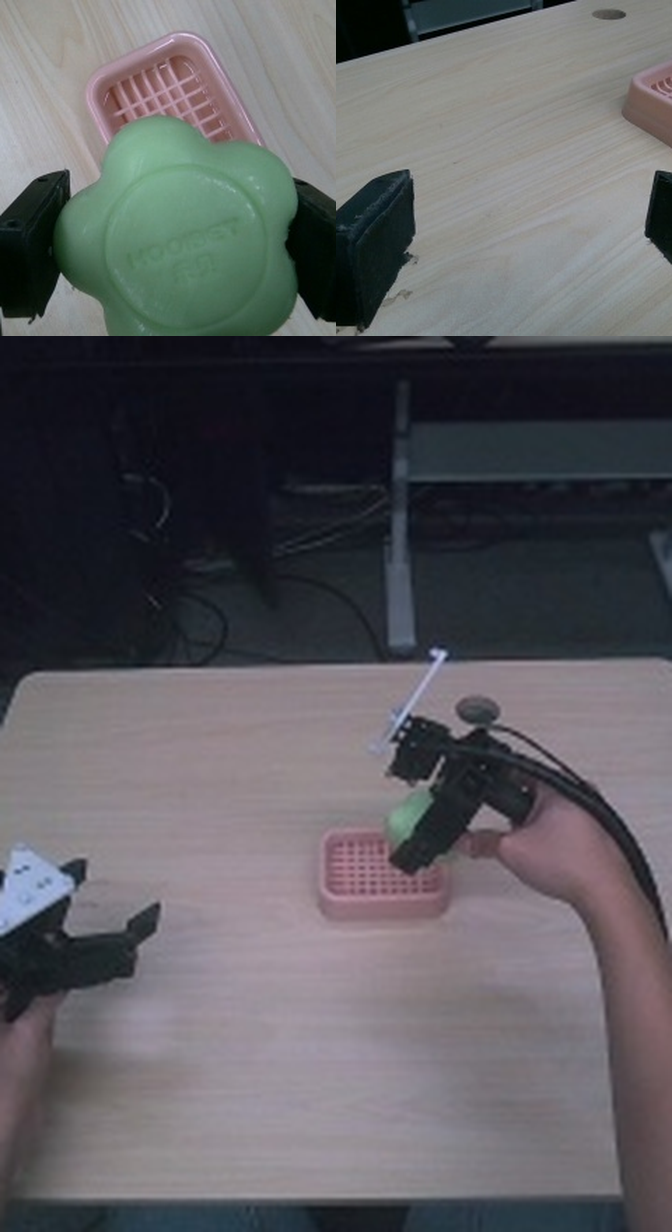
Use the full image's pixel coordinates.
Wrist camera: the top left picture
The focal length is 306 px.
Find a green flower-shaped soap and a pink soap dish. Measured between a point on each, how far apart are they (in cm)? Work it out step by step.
Green flower-shaped soap: at (177, 243), depth ≈ 6.8 cm
Pink soap dish: at (170, 95), depth ≈ 20.1 cm
Difference across the image ≈ 6.5 cm
Depth difference = 20.1 − 6.8 = 13.3 cm
Distance = √(difference across the image² + depth difference²) = √(6.5² + 13.3²) = 14.8 cm
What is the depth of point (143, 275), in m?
0.069
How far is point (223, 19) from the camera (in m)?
0.220
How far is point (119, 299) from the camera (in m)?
0.070
